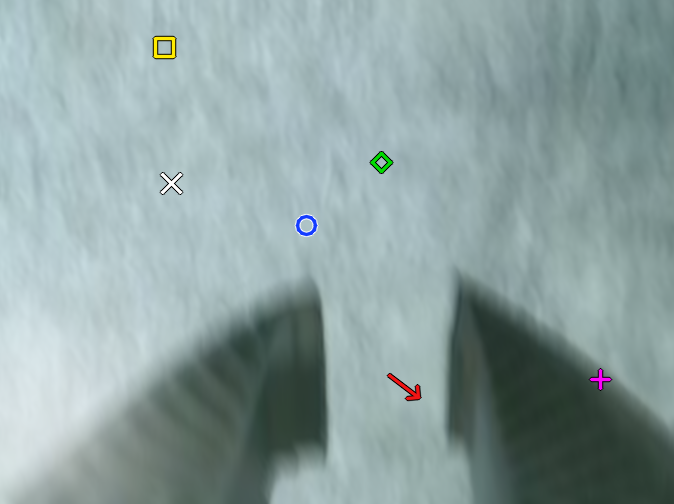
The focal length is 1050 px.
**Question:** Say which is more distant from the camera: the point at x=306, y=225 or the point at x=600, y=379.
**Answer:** The point at x=306, y=225 is farther.

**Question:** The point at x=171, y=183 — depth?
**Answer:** 18.6 cm, roughly.

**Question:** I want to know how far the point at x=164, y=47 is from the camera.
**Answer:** It's about 18.0 cm away.

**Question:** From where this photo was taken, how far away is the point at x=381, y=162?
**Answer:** Close to 17.5 cm.

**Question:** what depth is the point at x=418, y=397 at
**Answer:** Roughly 18.4 cm from the viewpoint.

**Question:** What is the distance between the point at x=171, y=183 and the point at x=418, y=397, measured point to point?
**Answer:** It's about 5.7 cm.

